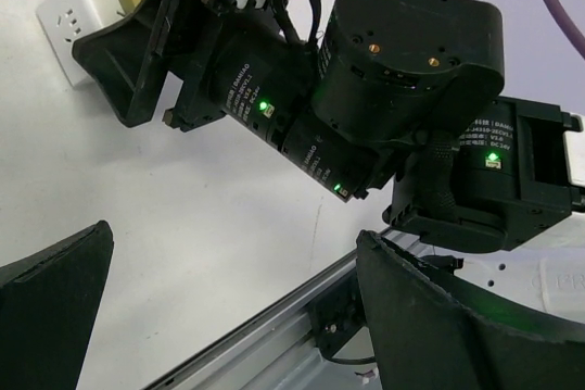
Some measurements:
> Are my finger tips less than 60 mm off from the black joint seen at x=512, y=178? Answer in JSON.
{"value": false}
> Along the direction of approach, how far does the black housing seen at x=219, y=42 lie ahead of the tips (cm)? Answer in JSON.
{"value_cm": 12.3}
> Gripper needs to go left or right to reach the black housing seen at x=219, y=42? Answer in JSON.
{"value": "left"}
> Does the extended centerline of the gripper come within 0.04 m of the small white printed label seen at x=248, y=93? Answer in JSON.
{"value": true}
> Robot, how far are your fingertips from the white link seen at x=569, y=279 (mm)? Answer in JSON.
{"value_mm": 345}
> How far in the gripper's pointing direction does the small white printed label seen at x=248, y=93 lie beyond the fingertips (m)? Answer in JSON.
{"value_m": 0.105}
